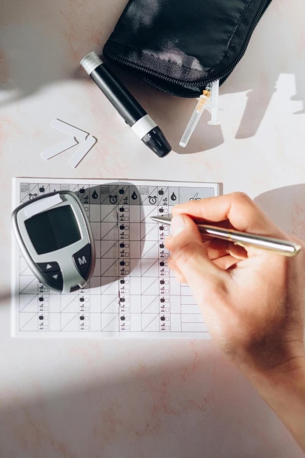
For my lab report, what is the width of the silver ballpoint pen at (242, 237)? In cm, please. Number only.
0.9

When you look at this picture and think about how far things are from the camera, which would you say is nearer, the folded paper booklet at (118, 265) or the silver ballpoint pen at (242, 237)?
silver ballpoint pen

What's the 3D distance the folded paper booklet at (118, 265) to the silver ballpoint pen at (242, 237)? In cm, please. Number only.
12.1

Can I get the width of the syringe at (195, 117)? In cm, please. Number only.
0.7

